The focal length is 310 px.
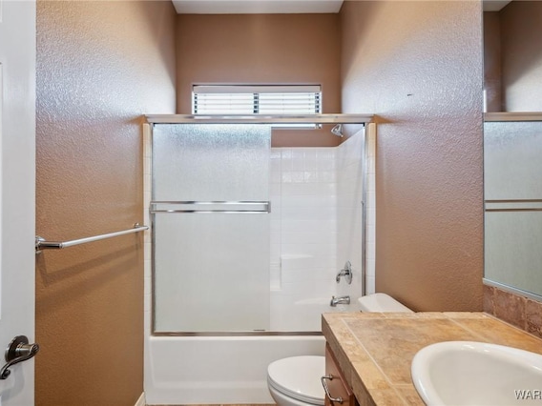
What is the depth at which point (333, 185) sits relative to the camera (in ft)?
9.36

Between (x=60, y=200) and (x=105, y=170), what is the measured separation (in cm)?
38

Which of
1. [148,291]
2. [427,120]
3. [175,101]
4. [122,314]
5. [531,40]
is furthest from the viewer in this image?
[175,101]

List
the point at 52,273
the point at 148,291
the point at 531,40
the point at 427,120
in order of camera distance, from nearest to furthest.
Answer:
the point at 531,40
the point at 52,273
the point at 427,120
the point at 148,291

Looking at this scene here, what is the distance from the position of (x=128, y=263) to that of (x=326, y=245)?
1.74 meters

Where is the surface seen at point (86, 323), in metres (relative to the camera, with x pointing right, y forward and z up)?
(-0.77, 1.25, -0.50)

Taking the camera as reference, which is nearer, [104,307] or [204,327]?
[104,307]

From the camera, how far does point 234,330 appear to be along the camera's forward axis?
6.55 ft

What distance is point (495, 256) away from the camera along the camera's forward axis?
0.98 metres

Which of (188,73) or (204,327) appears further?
(188,73)

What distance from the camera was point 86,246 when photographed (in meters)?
1.25

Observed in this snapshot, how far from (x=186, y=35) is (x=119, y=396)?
288 cm

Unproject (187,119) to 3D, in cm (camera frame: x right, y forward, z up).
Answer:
(-54, 196, 54)

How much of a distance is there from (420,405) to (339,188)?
88.9 inches

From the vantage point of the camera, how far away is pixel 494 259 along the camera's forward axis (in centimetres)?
99

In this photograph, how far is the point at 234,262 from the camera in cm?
203

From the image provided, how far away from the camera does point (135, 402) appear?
179 cm

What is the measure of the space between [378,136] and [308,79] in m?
1.28

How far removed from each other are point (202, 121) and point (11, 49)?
1354 mm

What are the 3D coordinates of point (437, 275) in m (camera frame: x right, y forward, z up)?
(0.67, 1.26, -0.30)

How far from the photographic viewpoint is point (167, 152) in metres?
2.01

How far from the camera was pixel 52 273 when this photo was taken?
40.9 inches
